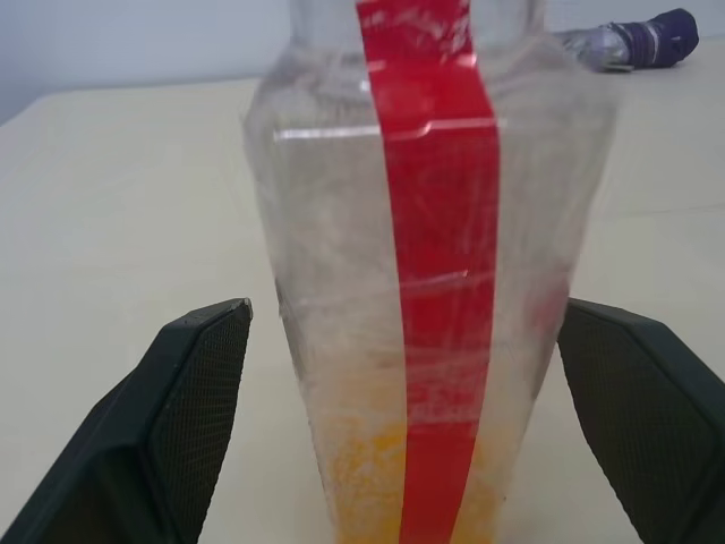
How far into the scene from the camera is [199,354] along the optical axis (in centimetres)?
7.1

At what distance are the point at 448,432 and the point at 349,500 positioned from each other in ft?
0.115

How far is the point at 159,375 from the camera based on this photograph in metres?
0.064

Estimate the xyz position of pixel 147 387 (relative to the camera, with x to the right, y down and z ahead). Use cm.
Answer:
(-3.1, 1.6, 6.2)

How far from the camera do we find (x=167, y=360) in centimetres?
6.7

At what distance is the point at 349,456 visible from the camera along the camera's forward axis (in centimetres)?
7.7

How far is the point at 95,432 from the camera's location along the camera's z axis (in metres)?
0.057

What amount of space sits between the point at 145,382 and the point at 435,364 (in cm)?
4.2

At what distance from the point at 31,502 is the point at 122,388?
1.6cm

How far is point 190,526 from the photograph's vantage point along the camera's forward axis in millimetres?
66

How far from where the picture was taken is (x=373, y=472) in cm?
8.0

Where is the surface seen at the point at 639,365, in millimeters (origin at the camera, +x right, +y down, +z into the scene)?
(43, 15, 70)

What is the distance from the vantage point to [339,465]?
8.1 centimetres

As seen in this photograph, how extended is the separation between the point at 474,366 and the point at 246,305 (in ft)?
0.183

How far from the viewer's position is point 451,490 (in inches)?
3.26

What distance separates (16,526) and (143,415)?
0.66 inches

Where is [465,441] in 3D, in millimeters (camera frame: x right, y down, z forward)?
(16, 28, 73)
